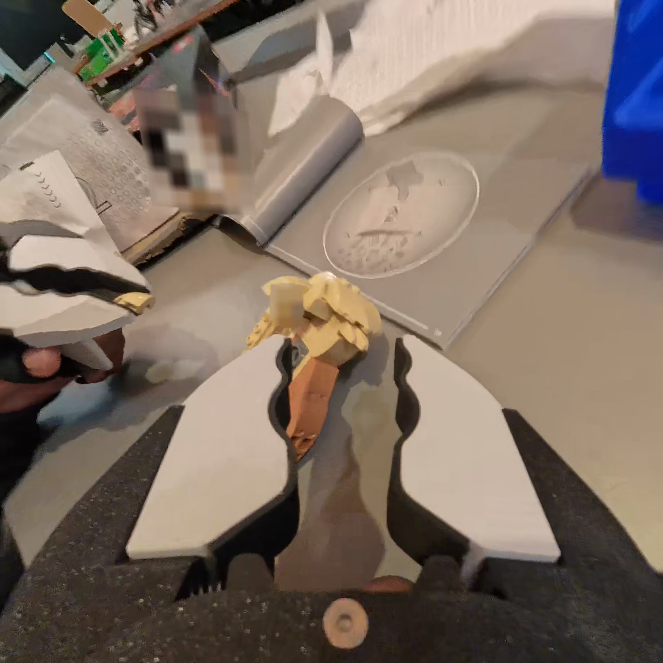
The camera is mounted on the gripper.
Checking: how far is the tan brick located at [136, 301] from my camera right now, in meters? Close to 0.201 m.
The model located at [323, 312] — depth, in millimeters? About 170 mm.
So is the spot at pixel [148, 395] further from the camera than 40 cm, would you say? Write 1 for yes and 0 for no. 0
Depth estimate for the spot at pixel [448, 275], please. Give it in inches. The spot at pixel [448, 275] sits about 8.2 in away.
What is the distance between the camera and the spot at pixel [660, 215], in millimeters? I'd say 171 mm.
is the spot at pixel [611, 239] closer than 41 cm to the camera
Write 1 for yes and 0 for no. 1
